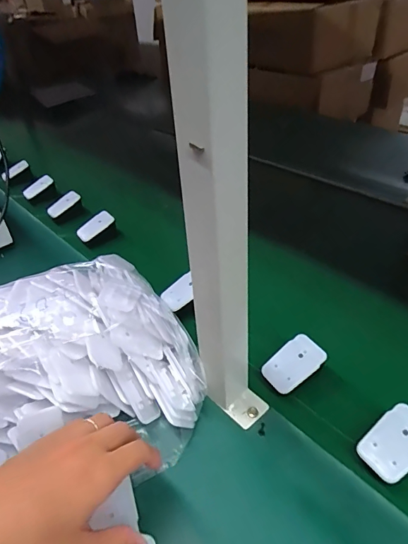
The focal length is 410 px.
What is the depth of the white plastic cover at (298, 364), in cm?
46.0
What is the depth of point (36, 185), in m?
0.888
